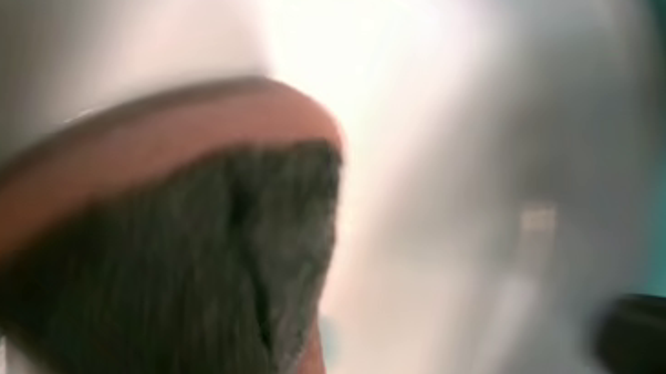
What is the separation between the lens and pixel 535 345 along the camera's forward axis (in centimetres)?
16.7

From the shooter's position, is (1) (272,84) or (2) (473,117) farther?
(2) (473,117)

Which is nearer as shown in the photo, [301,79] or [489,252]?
[301,79]

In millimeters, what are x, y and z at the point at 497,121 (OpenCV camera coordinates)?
(33, -13, 128)

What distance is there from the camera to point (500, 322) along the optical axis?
0.511 ft

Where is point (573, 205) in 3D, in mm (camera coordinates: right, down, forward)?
(57, 5, 153)

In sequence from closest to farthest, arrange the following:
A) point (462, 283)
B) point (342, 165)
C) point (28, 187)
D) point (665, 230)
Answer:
point (28, 187) → point (342, 165) → point (462, 283) → point (665, 230)

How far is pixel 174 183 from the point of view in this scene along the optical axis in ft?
0.29

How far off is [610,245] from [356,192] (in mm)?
86

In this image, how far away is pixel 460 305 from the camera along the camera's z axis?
0.475 ft

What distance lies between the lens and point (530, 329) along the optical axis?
0.16 metres

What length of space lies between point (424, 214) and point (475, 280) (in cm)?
2.7

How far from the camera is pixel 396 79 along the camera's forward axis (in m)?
0.11

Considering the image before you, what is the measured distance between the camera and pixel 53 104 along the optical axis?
0.271 feet

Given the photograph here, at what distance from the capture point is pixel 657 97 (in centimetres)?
15.4

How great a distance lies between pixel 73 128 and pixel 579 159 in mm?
113

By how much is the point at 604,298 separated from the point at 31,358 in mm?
150

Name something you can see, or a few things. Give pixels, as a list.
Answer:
- sponge [166,267]
